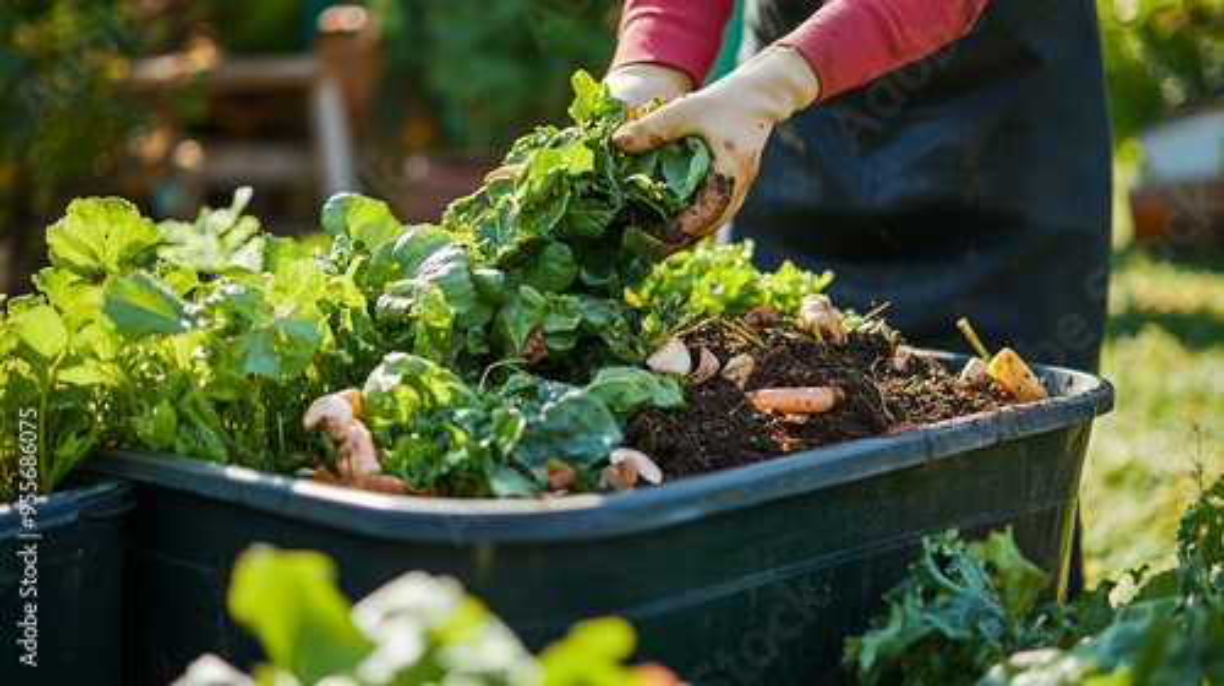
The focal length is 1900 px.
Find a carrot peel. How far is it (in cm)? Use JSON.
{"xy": [796, 398], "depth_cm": 152.1}
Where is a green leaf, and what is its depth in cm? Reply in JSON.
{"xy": [99, 236], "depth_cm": 154.1}
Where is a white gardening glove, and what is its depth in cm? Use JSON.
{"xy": [725, 133], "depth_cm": 158.9}
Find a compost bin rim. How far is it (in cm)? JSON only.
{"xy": [610, 505], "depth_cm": 125.2}
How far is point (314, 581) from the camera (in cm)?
108.3
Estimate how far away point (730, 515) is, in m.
1.322
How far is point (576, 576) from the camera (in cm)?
126.8
